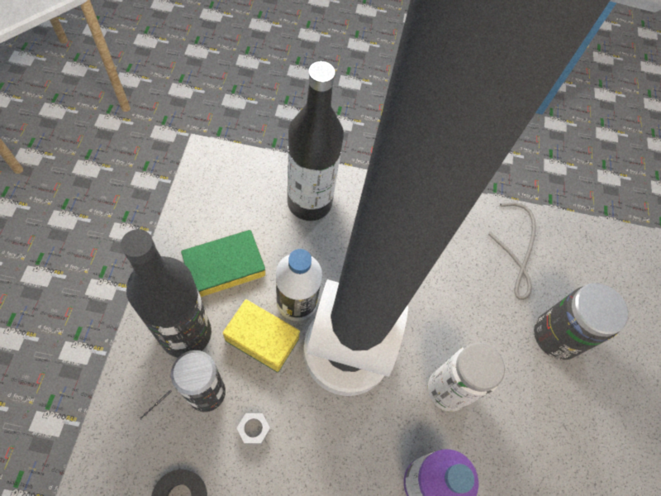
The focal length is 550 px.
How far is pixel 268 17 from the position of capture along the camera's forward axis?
203.0 centimetres

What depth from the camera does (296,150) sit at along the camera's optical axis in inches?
29.04

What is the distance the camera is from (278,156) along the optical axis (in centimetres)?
94.6

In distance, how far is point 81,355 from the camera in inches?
57.00

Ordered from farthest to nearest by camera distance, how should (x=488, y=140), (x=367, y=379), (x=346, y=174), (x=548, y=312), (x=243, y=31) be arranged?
(x=243, y=31) → (x=346, y=174) → (x=548, y=312) → (x=367, y=379) → (x=488, y=140)

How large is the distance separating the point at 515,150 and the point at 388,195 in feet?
5.474

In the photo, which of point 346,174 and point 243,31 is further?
point 243,31

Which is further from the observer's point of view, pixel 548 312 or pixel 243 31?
pixel 243 31

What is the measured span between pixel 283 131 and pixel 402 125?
158.4cm

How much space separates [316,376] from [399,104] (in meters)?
0.553

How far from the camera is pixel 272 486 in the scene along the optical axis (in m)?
0.722

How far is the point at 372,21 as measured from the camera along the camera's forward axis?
6.779ft

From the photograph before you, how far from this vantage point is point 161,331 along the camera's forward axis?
66.8cm

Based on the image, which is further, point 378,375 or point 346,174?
point 346,174

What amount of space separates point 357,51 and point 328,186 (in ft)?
4.384

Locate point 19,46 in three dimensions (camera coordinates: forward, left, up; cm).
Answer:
(187.5, 106.8, 69.1)

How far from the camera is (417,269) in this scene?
1.352 ft

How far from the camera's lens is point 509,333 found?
0.841 meters

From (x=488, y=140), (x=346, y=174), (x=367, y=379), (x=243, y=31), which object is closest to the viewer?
(x=488, y=140)

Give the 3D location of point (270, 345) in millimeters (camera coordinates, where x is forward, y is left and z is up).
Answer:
(762, 84, -137)

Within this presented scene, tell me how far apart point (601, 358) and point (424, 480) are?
1.238 ft

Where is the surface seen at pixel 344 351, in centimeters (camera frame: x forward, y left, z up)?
(65.9, -1.7, -12.5)

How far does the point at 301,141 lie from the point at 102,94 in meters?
1.360
